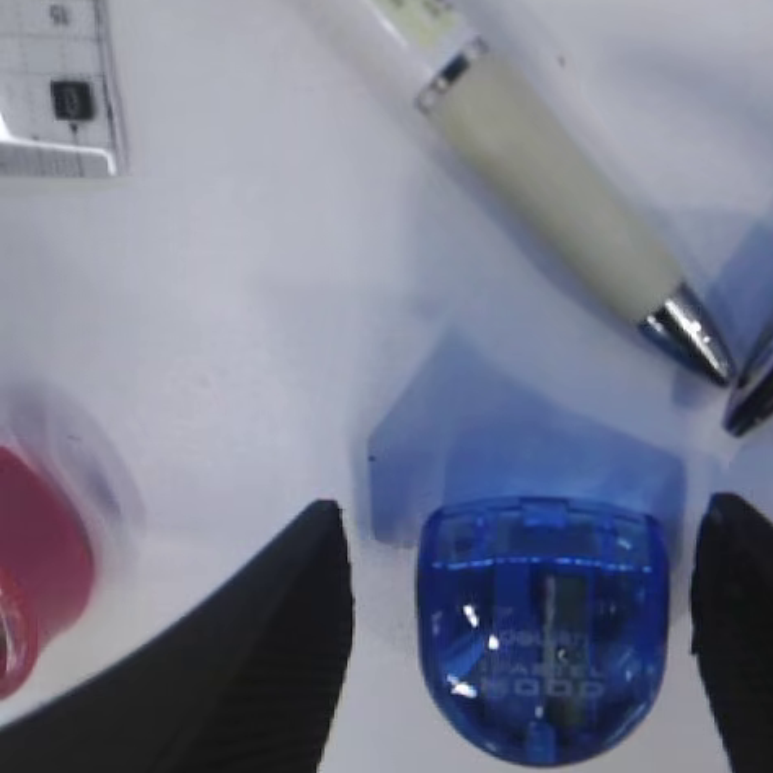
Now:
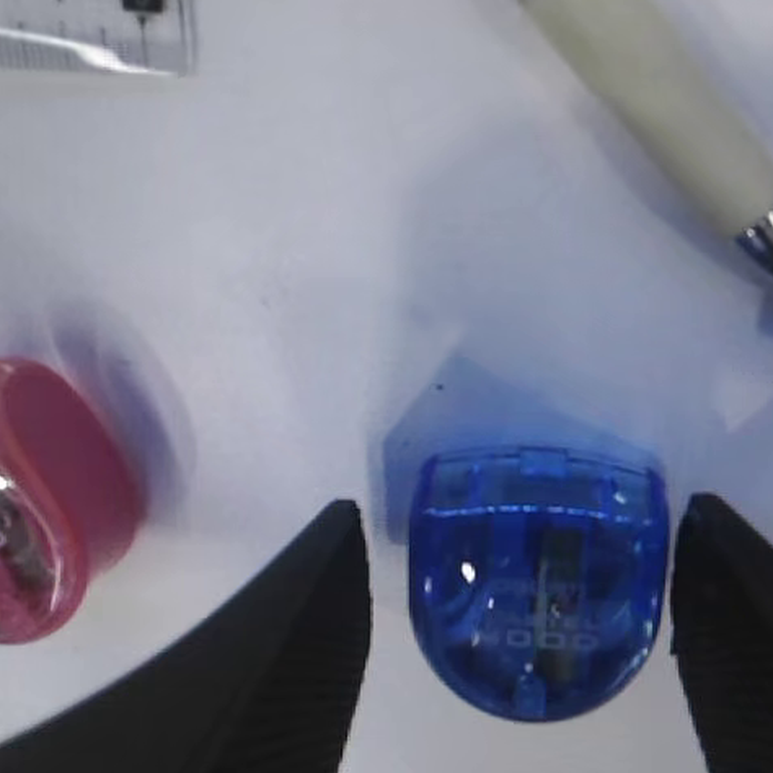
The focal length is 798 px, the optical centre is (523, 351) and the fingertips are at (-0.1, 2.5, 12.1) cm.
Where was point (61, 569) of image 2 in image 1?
[11, 639]
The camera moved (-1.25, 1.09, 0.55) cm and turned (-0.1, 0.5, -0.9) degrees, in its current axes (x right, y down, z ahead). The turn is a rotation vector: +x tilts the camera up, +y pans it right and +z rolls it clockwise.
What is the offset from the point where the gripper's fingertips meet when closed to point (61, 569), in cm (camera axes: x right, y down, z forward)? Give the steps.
Match in image 1: (11, 639)
Lens distortion: small
Without the rotation = (11, 639) rotated by (0.1, -0.5, 0.9) degrees = (-3, 631)
Shift in x = -3 - 61 = -64 px
Pixels from centre = -3 - 523 = -526 px
Depth = (focal length · move right - pixels from centre · move ahead) / shift = (798 · (-1.25) - (-526) · 0.55) / (-64) = (-997.5 - (-289.3)) / (-64) = -708.2 / (-64) = 11.1 cm
Right of the camera = (x - centre x) · depth / focal length = (61 - 523) · 11.1 / 798 = -6.4 cm
Down from the camera = (y - centre y) · depth / focal length = (569 - 351) · 11.1 / 798 = 3.0 cm
From the fingertips = (right, down, depth) - fingertips = (-6.4, 3.0, 11.1) - (-0.1, 2.5, 12.1) = (-6.3, 0.5, -1.0) cm
Would the fingertips close on that exact spot? no
